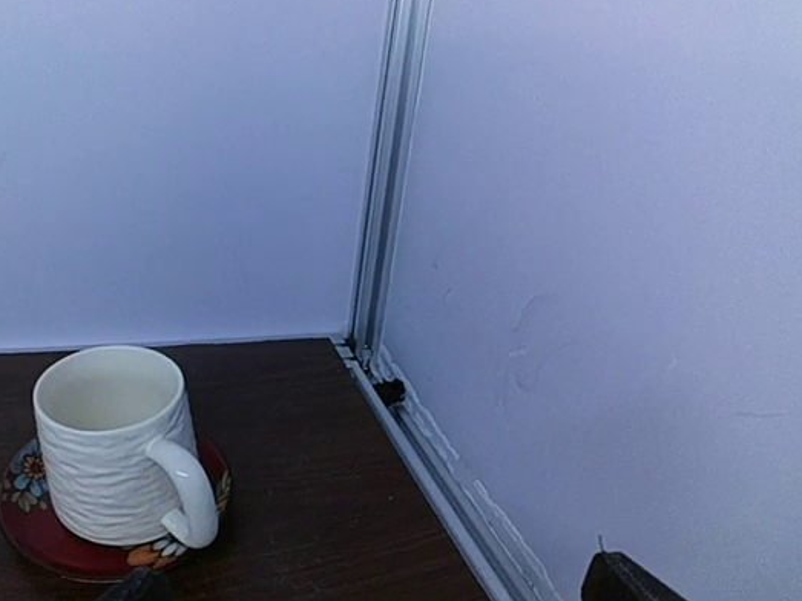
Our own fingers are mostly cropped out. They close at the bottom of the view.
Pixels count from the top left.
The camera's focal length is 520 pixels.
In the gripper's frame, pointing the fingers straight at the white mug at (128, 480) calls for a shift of 13.0 centimeters to the left and 9.2 centimeters down.
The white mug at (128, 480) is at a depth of 24.7 centimeters.
